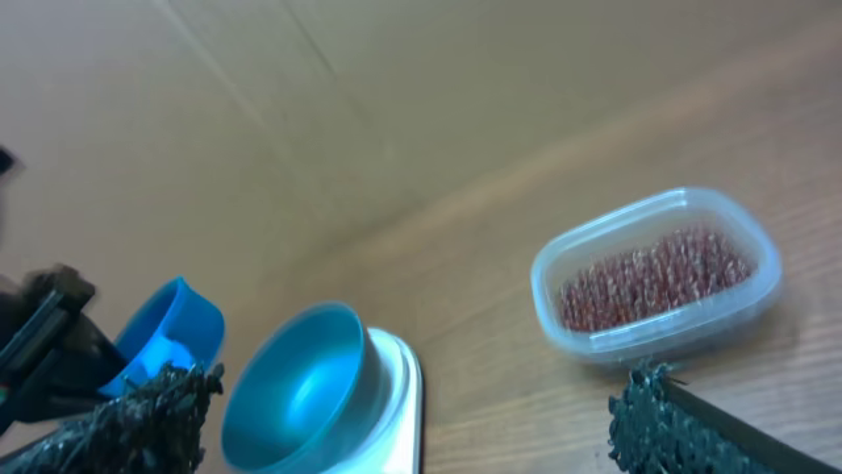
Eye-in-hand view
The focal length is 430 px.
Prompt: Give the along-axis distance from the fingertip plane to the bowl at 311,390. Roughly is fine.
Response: About 28 cm

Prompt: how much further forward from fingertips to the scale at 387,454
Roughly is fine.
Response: About 19 cm

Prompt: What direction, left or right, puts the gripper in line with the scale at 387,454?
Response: Left

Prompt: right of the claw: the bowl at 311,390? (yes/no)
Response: No

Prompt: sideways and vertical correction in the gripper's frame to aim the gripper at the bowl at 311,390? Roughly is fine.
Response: Left: 12 cm and down: 27 cm

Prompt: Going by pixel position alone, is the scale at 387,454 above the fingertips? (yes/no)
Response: No

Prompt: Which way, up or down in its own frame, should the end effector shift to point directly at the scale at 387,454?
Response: Down

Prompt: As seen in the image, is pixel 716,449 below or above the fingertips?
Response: Below

